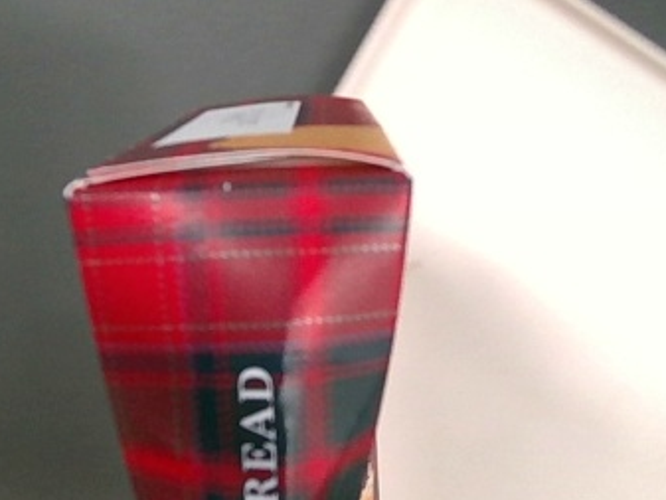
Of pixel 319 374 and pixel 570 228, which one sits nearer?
pixel 319 374

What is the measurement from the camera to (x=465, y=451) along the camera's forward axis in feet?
1.191

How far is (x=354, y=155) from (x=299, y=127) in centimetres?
1.4

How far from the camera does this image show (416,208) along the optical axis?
333mm

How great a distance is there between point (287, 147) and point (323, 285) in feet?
0.052

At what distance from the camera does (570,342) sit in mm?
353

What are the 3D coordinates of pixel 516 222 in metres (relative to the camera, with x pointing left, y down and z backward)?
(-0.081, -0.012, -0.337)

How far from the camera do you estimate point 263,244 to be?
7.4cm

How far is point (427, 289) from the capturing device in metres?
0.342

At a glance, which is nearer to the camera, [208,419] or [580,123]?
[208,419]

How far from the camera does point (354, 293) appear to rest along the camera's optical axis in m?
0.079

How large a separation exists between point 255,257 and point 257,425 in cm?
1.8

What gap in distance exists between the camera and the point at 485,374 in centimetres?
35.4

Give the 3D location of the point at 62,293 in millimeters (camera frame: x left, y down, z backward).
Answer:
(119, 19, -335)

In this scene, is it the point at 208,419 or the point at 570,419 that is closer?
the point at 208,419

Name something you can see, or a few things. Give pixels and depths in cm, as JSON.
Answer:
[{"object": "cream-white tray", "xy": [641, 370], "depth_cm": 35.8}, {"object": "red cookie box", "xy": [238, 370], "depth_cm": 7.6}]

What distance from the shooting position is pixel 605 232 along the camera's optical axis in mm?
341

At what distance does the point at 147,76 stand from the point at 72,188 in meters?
0.249
